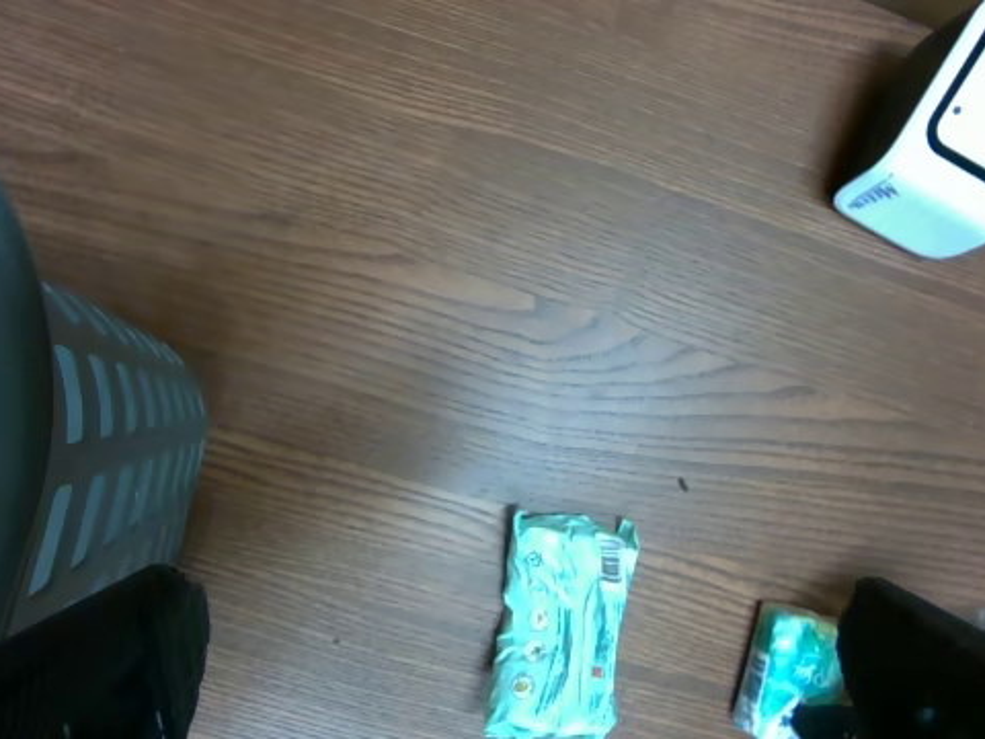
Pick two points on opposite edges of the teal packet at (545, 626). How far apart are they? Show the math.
Physical size ~ 6.5 cm
Endpoints: (503, 621), (619, 636)
Size in pixels = sqrt((619 - 503)**2 + (636 - 621)**2) = 117 px
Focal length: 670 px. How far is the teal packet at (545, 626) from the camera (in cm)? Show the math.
Depth = focal length * physical size / size in pixels = 670 * 6.5 / 117 = 37.2 cm
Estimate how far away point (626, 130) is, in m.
0.41
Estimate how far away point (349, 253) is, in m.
0.38
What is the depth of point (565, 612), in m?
0.37
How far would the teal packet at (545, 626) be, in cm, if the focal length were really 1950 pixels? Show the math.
Depth = focal length * physical size / size in pixels = 1950 * 6.5 / 117 = 108.3 cm
